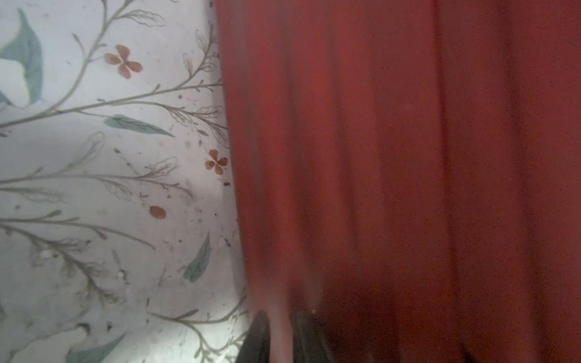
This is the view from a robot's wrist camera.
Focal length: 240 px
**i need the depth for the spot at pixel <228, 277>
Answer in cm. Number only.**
14.0

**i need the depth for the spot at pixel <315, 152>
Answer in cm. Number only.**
10.0

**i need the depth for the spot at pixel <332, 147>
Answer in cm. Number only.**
9.5

